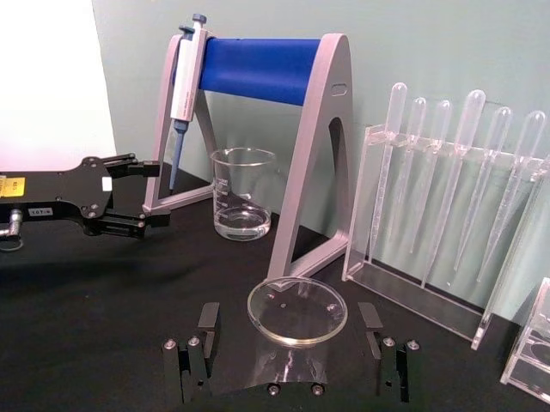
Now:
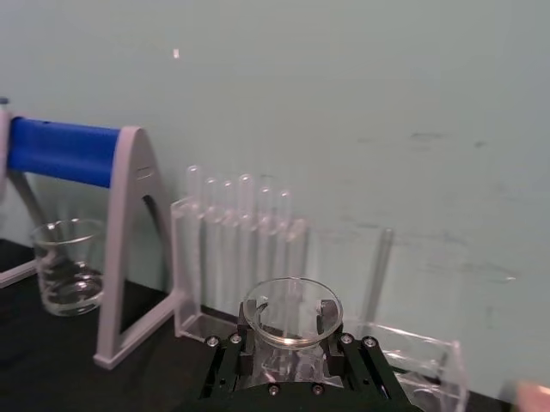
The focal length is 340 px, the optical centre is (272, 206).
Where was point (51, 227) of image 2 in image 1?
[227, 152]
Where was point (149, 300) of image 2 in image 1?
[311, 240]
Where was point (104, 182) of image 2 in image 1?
[295, 99]
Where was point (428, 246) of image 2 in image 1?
out of view
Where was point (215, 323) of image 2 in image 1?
[385, 274]
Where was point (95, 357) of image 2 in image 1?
[266, 282]
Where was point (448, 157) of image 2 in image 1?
out of view
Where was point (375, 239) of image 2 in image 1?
out of view
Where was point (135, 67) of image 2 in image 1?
out of view
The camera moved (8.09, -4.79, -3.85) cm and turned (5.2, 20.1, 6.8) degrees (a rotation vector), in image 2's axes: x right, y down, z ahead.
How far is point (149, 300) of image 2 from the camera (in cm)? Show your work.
Same point in image 1: (311, 240)
Lens distortion: small
Without the rotation = (311, 240) rotated by (-5.2, -20.1, -6.8) degrees = (196, 275)
Disparity in x = 196 - 149 = 47 px
Pixels from centre = 196 - 272 = -76 px
Depth = (focal length × move right - pixels from centre × move ahead) / disparity = (340 × 8.09 - (-76) × (-3.85)) / 47 = (2750.6 - 292.6) / 47 = 2458 / 47 = 52.3 cm
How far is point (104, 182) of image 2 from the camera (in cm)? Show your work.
Same point in image 1: (295, 99)
Lens distortion: small
Without the rotation = (295, 99) rotated by (-5.2, -20.1, -6.8) degrees = (163, 134)
Disparity in x = 163 - 104 = 59 px
Pixels from centre = 163 - 272 = -109 px
Depth = (focal length × move right - pixels from centre × move ahead) / disparity = (340 × 8.09 - (-109) × (-3.85)) / 59 = (2750.6 - 419.65) / 59 = 2330.95 / 59 = 39.5 cm
